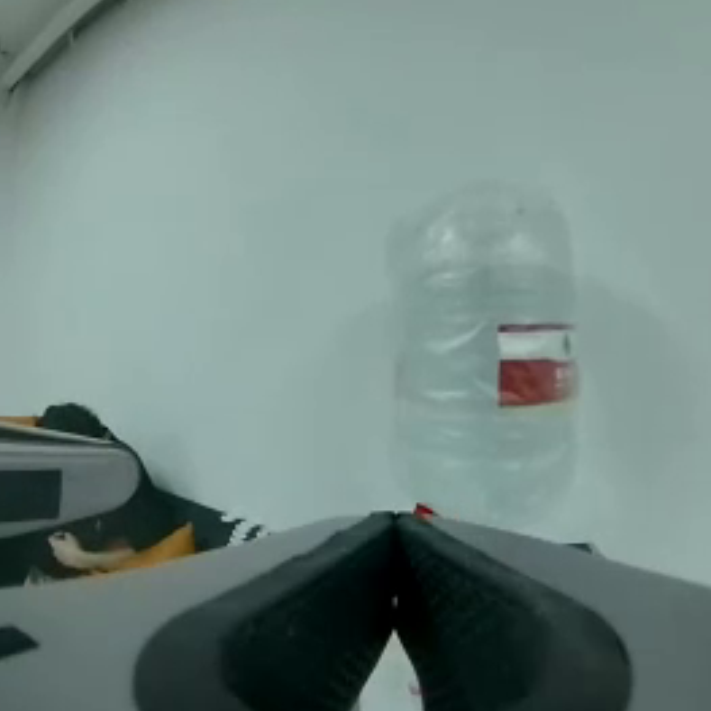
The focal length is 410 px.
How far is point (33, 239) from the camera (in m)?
1.539
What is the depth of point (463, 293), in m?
0.496
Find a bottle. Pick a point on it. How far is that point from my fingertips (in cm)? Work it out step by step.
Where the fingertips would meet: at (377, 503), depth ≈ 10.7 cm
Bottle: at (487, 344), depth ≈ 48.1 cm
Forward = object depth − fingertip depth = 48.1 − 10.7 = 37.4 cm
Right of the fingertips ≈ 11.0 cm
Down from the fingertips ≈ -1.4 cm
Total distance = √(forward² + right² + down²) = √(37.4² + 11.0² + (-1.4)²) = 39.0 cm
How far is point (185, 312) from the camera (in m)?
1.086
